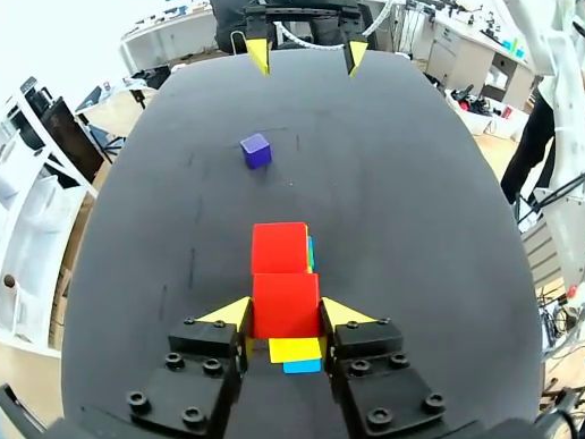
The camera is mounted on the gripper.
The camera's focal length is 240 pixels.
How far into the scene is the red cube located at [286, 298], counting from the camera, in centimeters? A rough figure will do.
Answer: Estimated at 11 centimeters.
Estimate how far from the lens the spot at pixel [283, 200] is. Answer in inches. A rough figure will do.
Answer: 11 inches or so.
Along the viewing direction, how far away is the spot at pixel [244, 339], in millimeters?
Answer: Looks like 85 millimeters.
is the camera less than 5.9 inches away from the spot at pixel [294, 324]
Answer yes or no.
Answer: yes
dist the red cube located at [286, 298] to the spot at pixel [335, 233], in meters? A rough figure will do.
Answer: Around 0.16 meters, point to point.
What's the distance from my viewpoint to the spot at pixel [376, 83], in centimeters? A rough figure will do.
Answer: The spot at pixel [376, 83] sits about 43 centimeters away.
